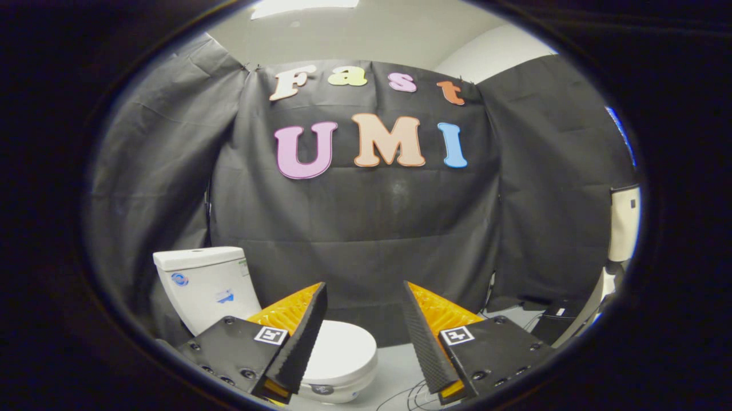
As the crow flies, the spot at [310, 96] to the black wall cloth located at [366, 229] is 81 centimetres.
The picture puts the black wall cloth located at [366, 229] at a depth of 76 centimetres.
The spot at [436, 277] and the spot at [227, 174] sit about 113 centimetres from each other.
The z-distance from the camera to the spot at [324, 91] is 76 centimetres.
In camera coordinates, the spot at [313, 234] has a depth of 73 centimetres.
